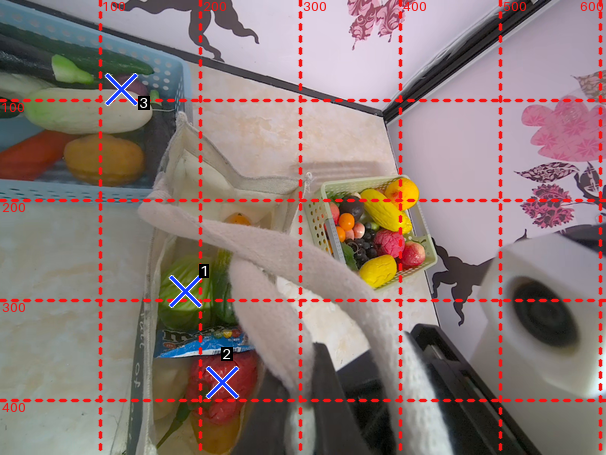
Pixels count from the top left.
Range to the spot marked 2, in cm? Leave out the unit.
27.5

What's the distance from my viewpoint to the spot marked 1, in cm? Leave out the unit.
30.5

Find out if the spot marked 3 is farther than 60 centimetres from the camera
No

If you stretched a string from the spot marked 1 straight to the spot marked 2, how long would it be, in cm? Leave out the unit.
10.4

